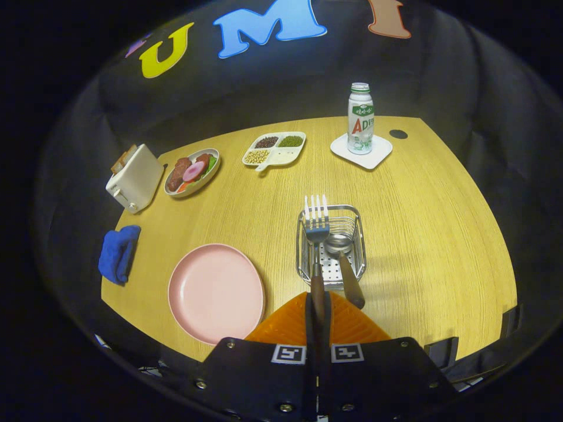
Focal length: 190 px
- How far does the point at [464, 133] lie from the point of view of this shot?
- around 42.9 centimetres
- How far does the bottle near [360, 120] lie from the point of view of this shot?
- around 33.5 centimetres
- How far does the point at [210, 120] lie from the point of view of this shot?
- around 64.8 centimetres
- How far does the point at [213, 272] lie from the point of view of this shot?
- around 32.3 centimetres
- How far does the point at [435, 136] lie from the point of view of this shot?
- around 40.6 centimetres
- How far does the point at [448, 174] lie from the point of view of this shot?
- around 31.2 centimetres
